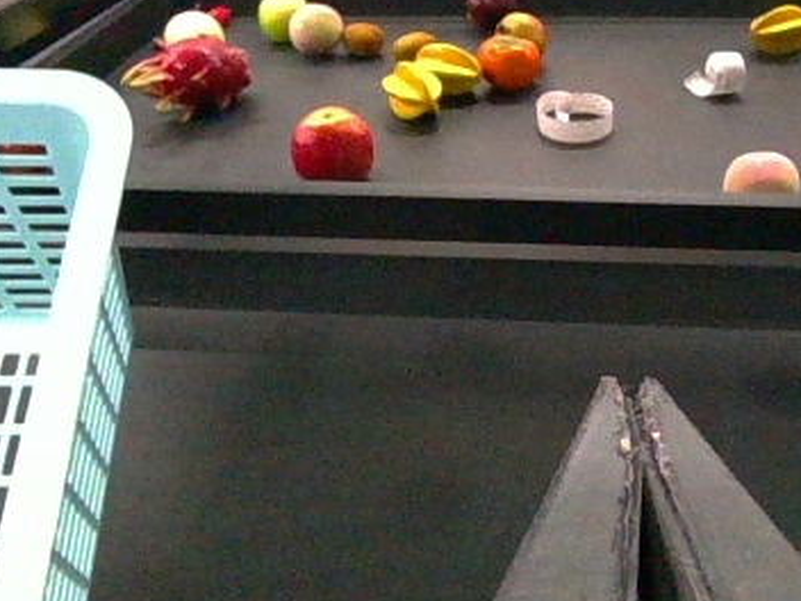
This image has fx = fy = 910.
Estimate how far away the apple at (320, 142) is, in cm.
103.5
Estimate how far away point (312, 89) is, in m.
1.312
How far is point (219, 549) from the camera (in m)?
0.616
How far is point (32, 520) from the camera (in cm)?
29.6
